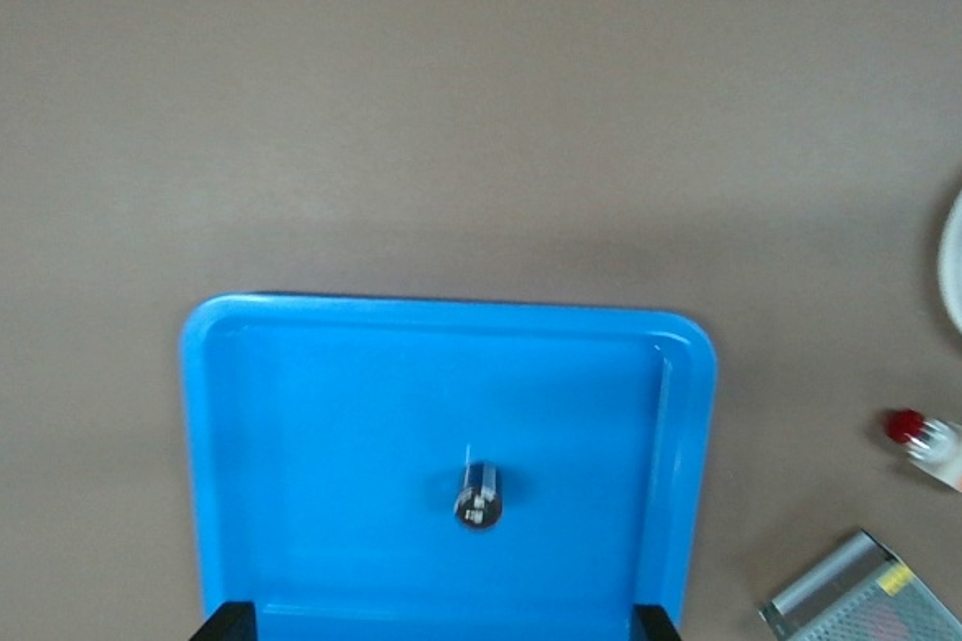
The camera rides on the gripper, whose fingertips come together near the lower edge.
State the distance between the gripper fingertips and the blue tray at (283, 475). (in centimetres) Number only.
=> 31.0
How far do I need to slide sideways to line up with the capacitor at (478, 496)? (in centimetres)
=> 0.7 right
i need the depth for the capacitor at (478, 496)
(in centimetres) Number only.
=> 39.5
